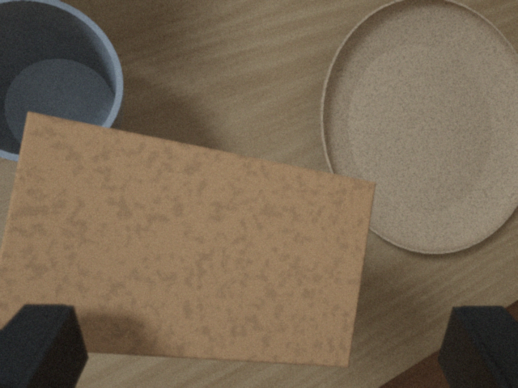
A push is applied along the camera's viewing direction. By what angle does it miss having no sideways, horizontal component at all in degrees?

16 degrees

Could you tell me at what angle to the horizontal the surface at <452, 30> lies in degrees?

20 degrees

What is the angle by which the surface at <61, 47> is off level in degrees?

85 degrees

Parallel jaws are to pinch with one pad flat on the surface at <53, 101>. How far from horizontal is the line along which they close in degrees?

90 degrees

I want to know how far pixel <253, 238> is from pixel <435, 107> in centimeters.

35 centimetres

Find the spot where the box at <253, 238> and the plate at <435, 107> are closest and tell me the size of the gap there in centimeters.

9 centimetres

